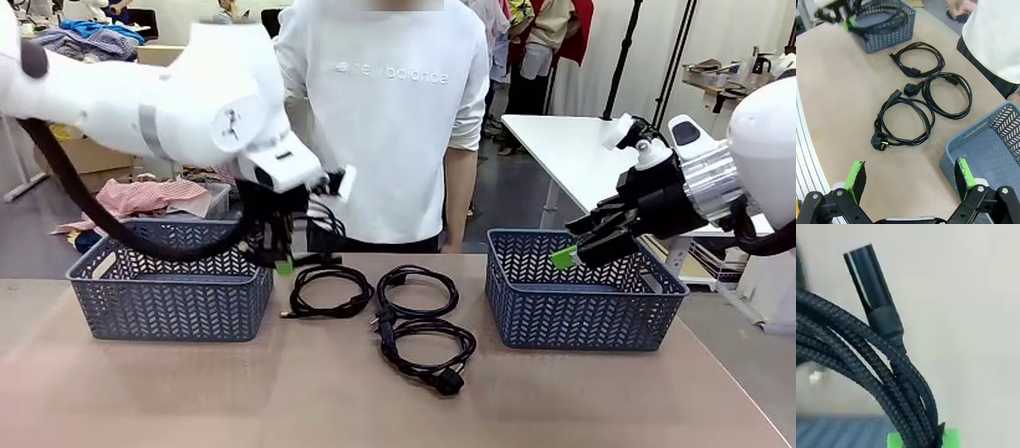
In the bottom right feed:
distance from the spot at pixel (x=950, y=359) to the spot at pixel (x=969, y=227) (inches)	4.3
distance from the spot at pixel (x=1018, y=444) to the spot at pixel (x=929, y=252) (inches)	7.4
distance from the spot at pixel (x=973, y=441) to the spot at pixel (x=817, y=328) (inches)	10.3
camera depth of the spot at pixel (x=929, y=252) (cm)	31.1
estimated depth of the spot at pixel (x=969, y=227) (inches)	11.8
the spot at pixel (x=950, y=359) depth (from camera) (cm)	33.4
